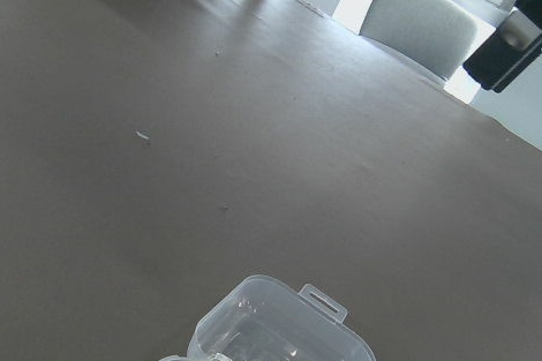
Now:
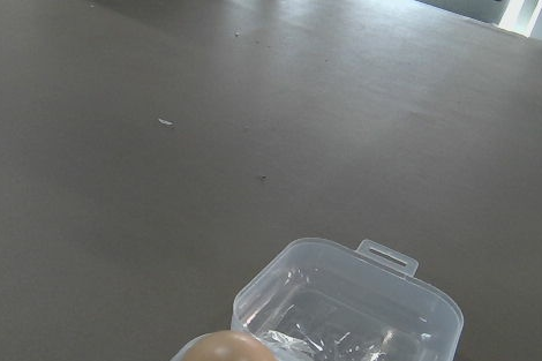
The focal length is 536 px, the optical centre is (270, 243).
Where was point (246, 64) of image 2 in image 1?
[222, 86]
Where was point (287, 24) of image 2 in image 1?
[264, 52]
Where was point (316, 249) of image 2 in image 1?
[266, 288]
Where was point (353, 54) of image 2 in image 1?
[319, 96]
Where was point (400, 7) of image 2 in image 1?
[367, 54]
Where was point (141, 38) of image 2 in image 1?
[127, 39]
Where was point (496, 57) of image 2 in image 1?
[441, 123]
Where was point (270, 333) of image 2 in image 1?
[218, 356]
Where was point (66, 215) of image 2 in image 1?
[45, 213]
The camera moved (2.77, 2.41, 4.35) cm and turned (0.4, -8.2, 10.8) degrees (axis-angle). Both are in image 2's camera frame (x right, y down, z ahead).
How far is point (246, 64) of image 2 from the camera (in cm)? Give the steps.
Match in image 1: (222, 86)
Lens distortion: small
Without the rotation = (222, 86) rotated by (-0.4, 8.2, -10.8) degrees = (270, 96)
Parallax in y = 96 − 64 = 32 px
Pixels from centre = 96 − 243 = -147 px
Depth = (focal length × move down − pixels from centre × move ahead) ÷ parallax = (536 × 2.41 − (-147) × 4.35) ÷ 32 = (1291.76 − (-639.45)) ÷ 32 = 1931.21 ÷ 32 = 60.4 cm
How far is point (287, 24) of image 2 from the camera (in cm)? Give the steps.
Match in image 1: (264, 52)
Lens distortion: small
Without the rotation = (264, 52) rotated by (-0.4, 8.2, -10.8) degrees = (305, 53)
Parallax in y = 53 − 24 = 29 px
Pixels from centre = 53 − 243 = -190 px
Depth = (focal length × move down − pixels from centre × move ahead) ÷ parallax = (536 × 2.41 − (-190) × 4.35) ÷ 29 = (1291.76 − (-826.5)) ÷ 29 = 2118.26 ÷ 29 = 73.0 cm
